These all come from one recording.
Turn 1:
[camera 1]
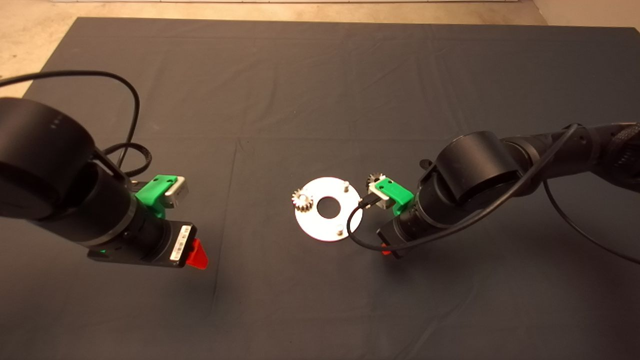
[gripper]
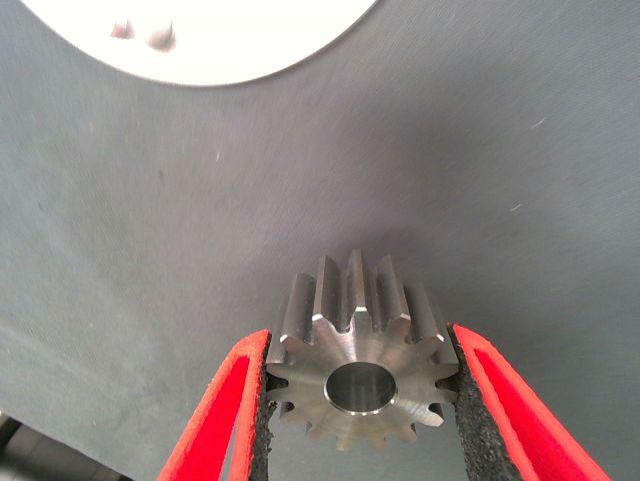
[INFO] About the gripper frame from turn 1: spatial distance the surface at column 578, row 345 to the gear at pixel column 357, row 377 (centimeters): 9.7
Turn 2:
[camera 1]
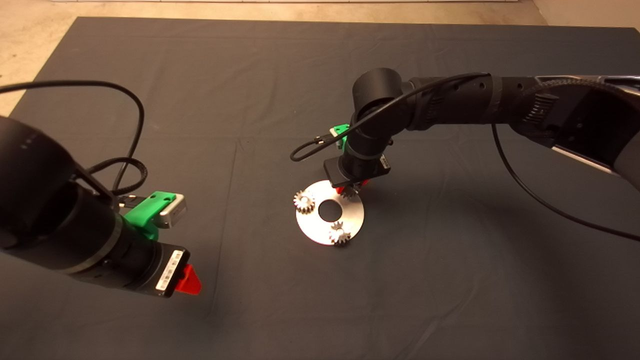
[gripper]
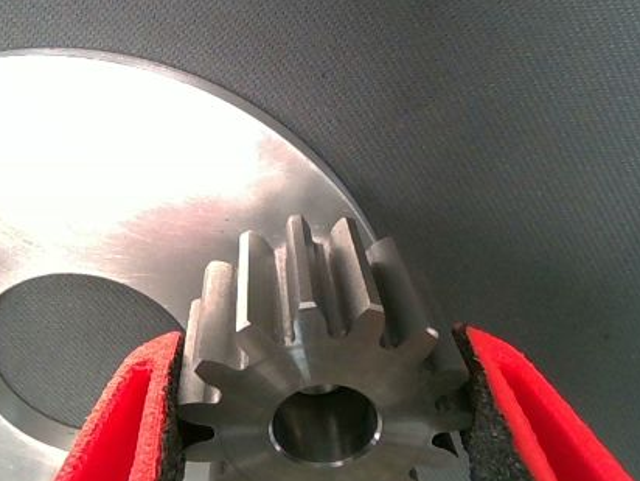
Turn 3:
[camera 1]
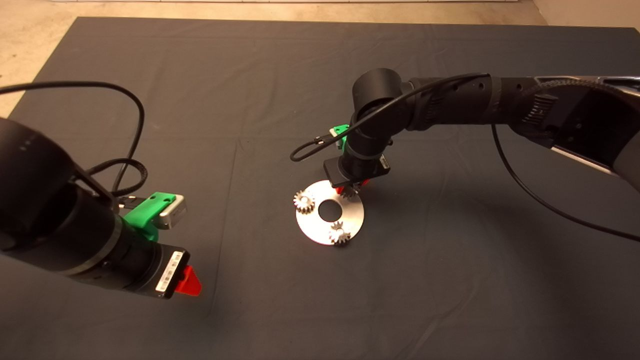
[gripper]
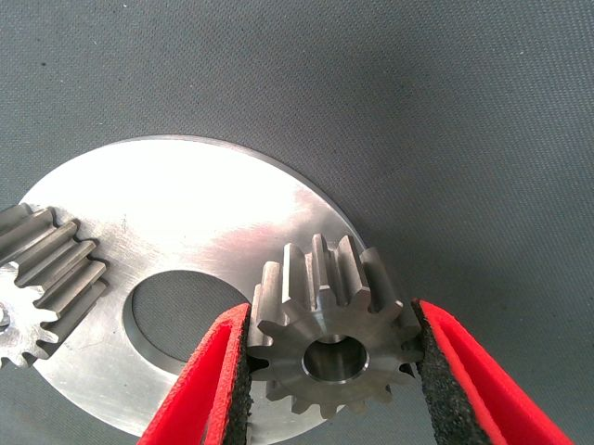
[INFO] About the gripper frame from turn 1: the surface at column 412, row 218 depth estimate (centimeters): 12.4
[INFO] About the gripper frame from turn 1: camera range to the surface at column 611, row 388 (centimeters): 14.1
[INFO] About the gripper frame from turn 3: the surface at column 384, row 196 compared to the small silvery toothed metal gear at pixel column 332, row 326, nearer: small silvery toothed metal gear at pixel column 332, row 326
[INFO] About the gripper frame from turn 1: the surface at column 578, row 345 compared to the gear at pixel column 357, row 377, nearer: gear at pixel column 357, row 377
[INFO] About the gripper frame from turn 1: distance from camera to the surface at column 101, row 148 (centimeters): 12.5
